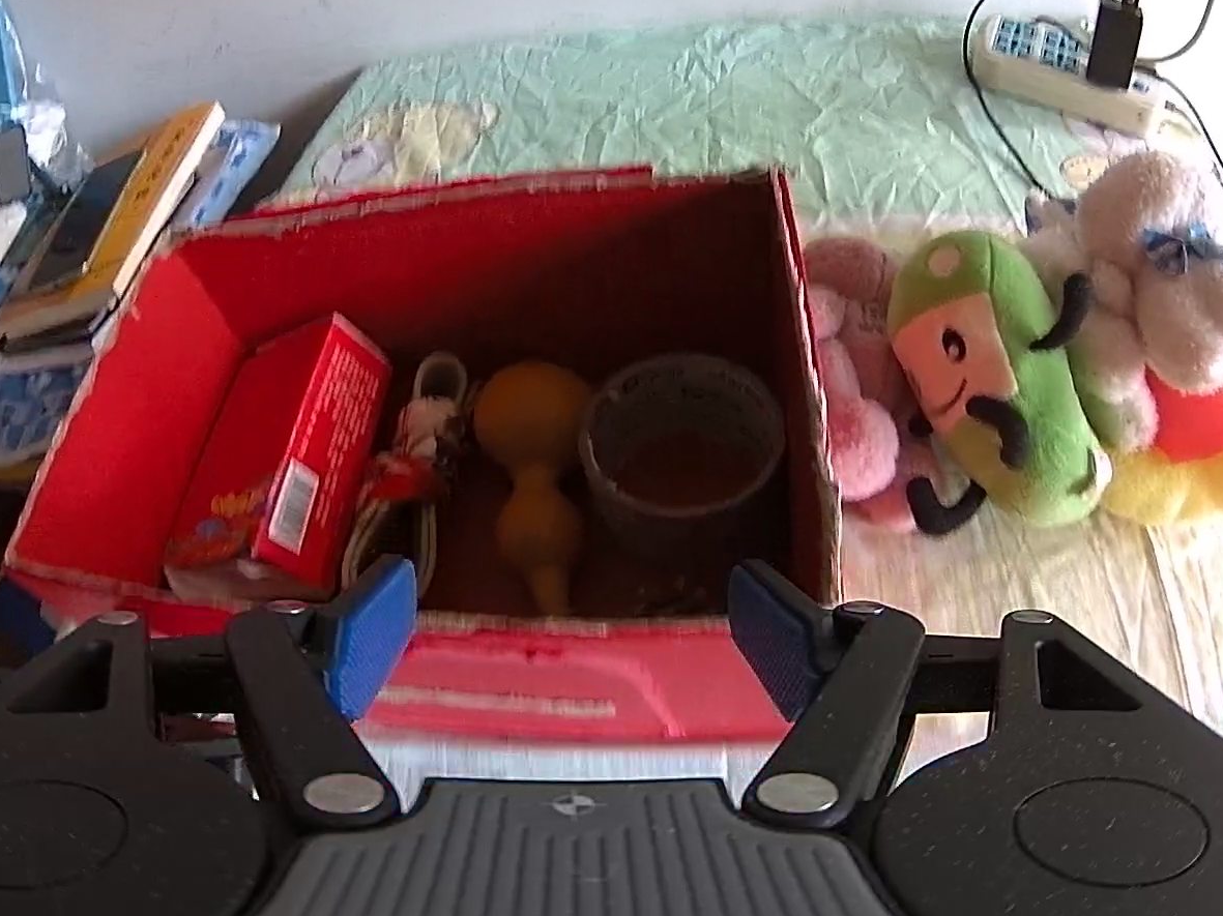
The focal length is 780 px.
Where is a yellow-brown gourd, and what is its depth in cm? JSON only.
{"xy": [530, 406], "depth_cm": 34.0}
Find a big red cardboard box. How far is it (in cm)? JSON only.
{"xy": [593, 275], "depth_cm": 35.0}
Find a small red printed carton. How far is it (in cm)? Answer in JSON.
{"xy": [265, 513], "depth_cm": 30.3}
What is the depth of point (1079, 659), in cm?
7.2
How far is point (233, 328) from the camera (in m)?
0.398
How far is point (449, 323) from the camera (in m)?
0.381
